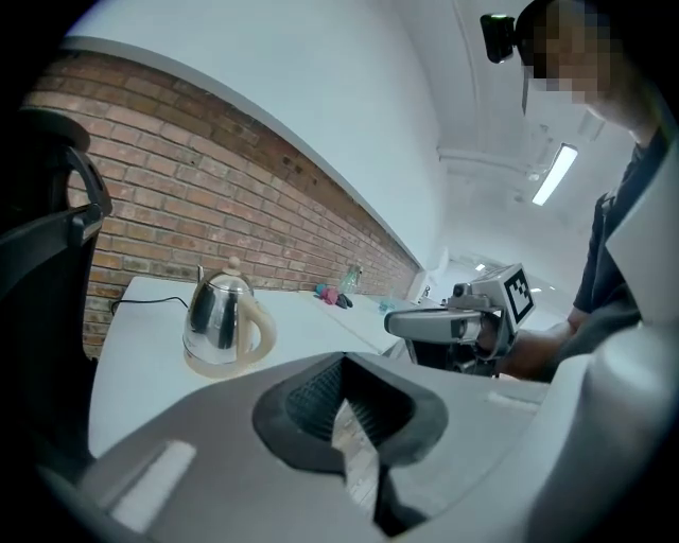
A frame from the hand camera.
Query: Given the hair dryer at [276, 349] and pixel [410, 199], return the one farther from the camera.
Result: not in frame
